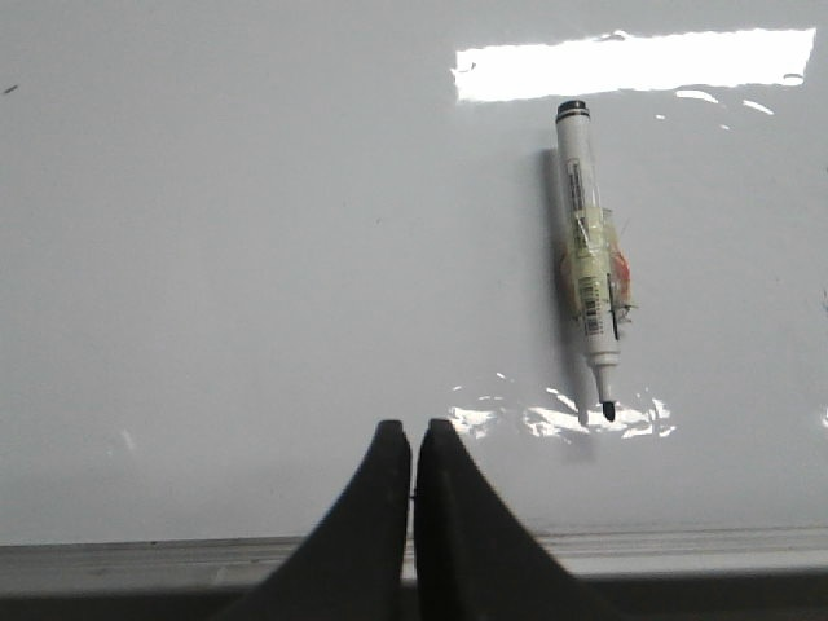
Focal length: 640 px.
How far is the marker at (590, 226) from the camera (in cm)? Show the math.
True span ≈ 12.0 cm
Edge pixels: (571, 102), (614, 374)
Span in the image = √((614 − 571)² + (374 − 102)²) = 275 px
Depth = focal length × true span / span in the image = 640 × 12.0 / 275 = 27.9 cm
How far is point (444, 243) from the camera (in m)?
0.289
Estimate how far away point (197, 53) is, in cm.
31.2
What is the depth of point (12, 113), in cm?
30.1
